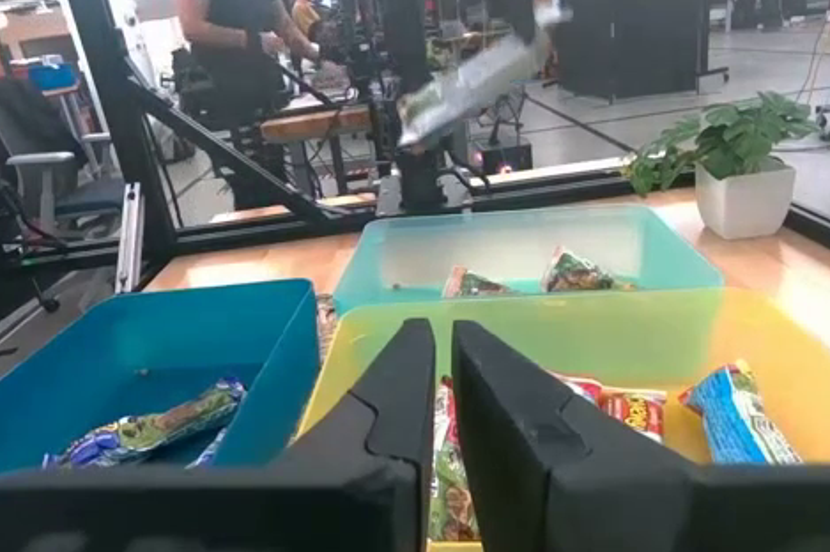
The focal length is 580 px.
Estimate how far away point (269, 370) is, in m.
0.329
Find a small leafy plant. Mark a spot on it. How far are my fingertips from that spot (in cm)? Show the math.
Where the fingertips would meet: pixel (452, 355), depth ≈ 10.9 cm
Small leafy plant: pixel (724, 138), depth ≈ 52.1 cm
Forward = object depth − fingertip depth = 52.1 − 10.9 = 41.2 cm
Right of the fingertips ≈ 28.9 cm
Down from the fingertips ≈ -12.7 cm
Distance = √(forward² + right² + down²) = √(41.2² + 28.9² + (-12.7)²) = 51.9 cm
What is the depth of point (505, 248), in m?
0.545
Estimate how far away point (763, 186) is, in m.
0.524
